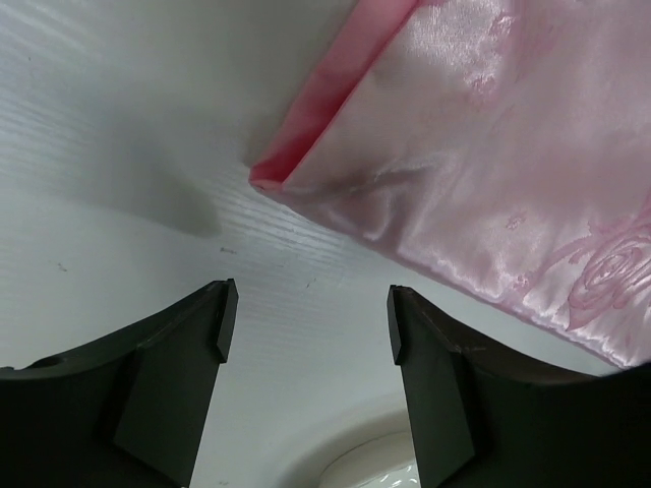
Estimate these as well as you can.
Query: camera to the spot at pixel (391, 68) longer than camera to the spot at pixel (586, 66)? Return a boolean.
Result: false
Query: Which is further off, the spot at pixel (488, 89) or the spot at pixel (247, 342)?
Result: the spot at pixel (247, 342)
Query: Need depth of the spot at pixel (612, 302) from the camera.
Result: 30.7 centimeters
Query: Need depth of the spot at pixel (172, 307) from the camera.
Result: 11.6 centimeters
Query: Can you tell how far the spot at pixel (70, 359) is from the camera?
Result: 7.8 centimeters
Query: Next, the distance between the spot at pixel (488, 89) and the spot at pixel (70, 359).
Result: 15.4 centimeters
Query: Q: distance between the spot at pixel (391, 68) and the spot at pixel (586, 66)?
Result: 8.4 centimeters
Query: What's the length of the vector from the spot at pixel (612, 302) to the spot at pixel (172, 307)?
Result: 33.0 centimeters
